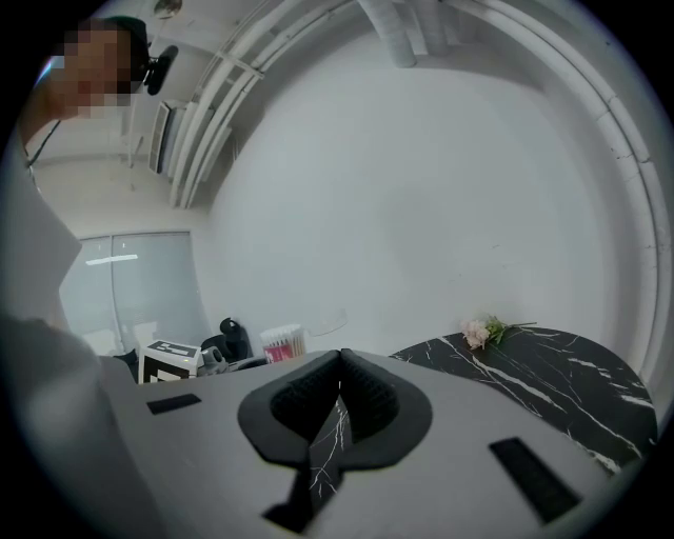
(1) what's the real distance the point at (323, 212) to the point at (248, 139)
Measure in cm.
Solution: 134.8
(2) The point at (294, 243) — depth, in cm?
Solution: 96.3
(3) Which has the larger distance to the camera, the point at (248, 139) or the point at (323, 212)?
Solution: point at (248, 139)
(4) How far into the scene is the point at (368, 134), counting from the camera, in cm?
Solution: 63.0
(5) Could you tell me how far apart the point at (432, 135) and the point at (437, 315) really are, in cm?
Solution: 75.6
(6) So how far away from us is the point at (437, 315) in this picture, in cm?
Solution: 58.7
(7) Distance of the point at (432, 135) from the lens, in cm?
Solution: 49.0
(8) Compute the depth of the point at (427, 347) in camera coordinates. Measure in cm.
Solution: 56.1
